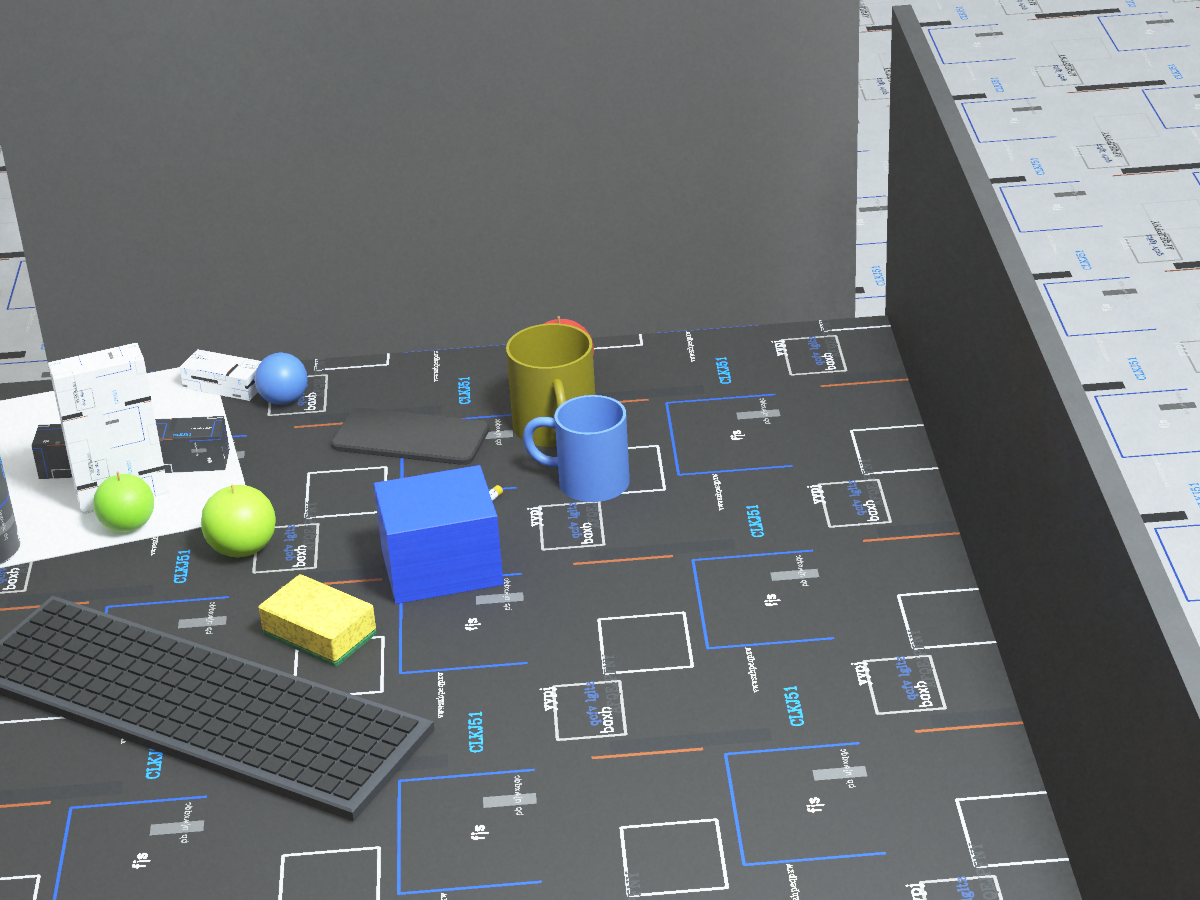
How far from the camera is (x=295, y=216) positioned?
287.6 cm

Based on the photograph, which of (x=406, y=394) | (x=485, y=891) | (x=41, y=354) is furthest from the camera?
(x=41, y=354)

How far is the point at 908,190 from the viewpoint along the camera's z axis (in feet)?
7.899

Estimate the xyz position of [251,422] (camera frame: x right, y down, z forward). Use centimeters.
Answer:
(-37.6, -3.0, 249.6)

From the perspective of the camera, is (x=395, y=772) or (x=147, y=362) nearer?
(x=395, y=772)

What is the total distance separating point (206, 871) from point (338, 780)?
0.449 feet

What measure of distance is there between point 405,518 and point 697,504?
0.314 meters

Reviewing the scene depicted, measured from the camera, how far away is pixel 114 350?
2313mm

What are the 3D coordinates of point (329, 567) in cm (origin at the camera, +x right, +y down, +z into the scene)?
(-26.5, 11.5, 227.1)

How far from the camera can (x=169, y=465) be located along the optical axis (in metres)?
2.415

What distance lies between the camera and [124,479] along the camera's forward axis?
2315 millimetres

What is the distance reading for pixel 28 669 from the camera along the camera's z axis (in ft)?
7.013

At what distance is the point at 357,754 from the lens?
2014mm

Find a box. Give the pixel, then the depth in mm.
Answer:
(107,420), 2319 mm

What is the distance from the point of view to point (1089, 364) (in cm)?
388.4

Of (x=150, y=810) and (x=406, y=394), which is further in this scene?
(x=406, y=394)

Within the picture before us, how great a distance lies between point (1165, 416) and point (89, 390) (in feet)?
6.656

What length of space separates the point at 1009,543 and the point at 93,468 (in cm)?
92.8
